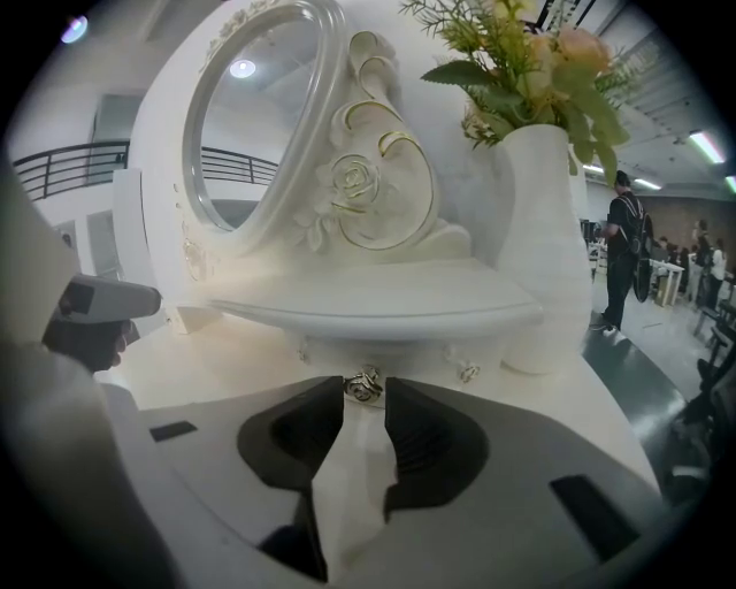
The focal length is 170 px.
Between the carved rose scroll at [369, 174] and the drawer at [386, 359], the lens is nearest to the drawer.
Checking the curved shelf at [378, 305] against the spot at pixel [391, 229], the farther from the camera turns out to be the spot at pixel [391, 229].
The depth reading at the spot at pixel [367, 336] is 3.3 inches.
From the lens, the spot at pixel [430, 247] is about 7.1 inches away.
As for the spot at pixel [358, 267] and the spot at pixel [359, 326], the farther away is the spot at pixel [358, 267].
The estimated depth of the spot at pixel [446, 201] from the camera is 7.1 inches.
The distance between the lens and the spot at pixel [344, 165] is 6.5 inches.
